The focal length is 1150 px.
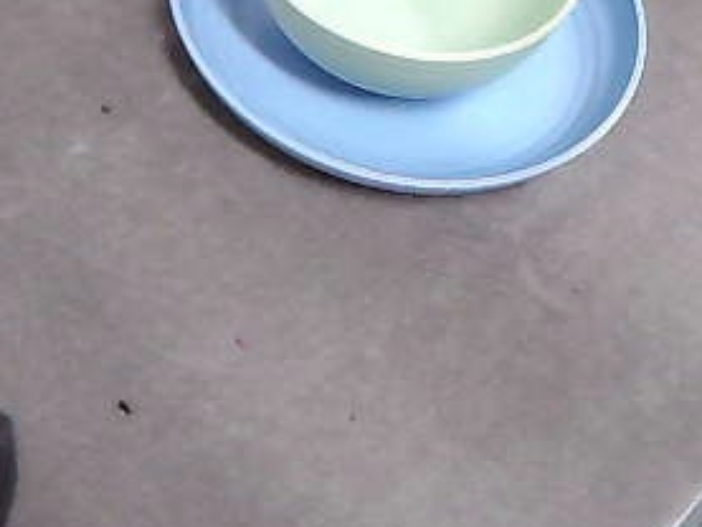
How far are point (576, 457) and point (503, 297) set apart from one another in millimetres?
65

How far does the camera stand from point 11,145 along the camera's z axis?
434mm

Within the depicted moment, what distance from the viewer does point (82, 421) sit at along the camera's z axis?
38.4cm

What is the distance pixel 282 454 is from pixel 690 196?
0.202m

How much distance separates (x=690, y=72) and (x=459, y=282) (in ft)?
0.539

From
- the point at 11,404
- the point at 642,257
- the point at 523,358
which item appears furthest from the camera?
the point at 642,257

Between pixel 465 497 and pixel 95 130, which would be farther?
pixel 95 130

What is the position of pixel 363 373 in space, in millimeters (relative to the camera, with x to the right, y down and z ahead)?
(5, 38, 406)

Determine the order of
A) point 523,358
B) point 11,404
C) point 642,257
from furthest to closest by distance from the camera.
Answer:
point 642,257 > point 523,358 > point 11,404

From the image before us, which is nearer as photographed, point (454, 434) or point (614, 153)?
point (454, 434)

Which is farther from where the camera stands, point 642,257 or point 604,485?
point 642,257

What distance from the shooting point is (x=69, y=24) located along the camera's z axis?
0.468 metres

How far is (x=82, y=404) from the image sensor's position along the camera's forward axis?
15.25 inches

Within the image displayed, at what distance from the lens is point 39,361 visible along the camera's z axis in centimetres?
39.3

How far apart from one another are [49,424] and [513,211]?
18.7cm

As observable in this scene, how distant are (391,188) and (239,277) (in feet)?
0.212

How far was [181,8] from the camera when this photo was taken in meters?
0.445

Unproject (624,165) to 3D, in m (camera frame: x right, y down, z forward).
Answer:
(0.114, -0.040, 0.472)

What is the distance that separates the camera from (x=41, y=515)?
369 mm

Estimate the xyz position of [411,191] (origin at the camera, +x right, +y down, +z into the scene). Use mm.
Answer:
(23, -27, 430)

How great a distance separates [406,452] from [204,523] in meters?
0.070

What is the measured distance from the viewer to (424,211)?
444mm

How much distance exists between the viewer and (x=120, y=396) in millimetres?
390
